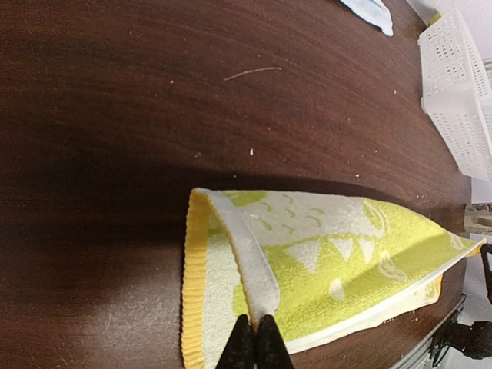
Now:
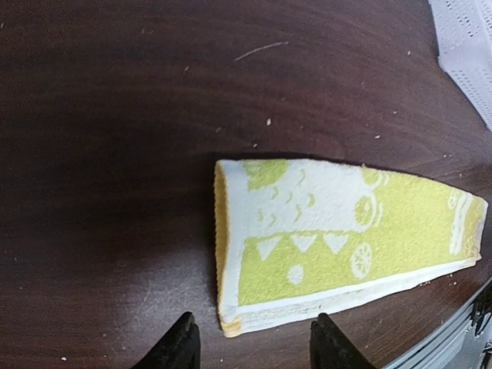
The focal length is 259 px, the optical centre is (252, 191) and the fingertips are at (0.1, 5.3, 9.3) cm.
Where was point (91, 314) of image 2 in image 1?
[42, 344]
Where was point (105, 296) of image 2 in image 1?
[60, 326]
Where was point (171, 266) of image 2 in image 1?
[133, 300]
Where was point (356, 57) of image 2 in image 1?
[345, 91]
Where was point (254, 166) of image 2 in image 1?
[236, 195]
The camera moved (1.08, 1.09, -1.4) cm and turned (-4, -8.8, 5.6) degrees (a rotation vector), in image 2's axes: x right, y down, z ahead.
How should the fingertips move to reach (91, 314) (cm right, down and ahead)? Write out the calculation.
Match in image 1: (42, 344)
Lens distortion: too large to triangulate
Depth ≈ 13.8 cm
Right of the camera ≈ -10.9 cm
Down from the camera ≈ 8.3 cm
Offset = (right, down, depth) − fingertips = (-10.9, 8.3, 13.8) − (0.1, 5.3, 9.3) = (-11.0, 3.0, 4.5) cm
Between the fingers? no
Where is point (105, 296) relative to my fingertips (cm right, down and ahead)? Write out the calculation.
Match in image 1: (60, 326)
Lens distortion: too large to triangulate
Depth ≈ 14.3 cm
Right of the camera ≈ -9.7 cm
Down from the camera ≈ 6.9 cm
Offset = (right, down, depth) − fingertips = (-9.7, 6.9, 14.3) − (0.1, 5.3, 9.3) = (-9.8, 1.6, 5.0) cm
Between the fingers? no
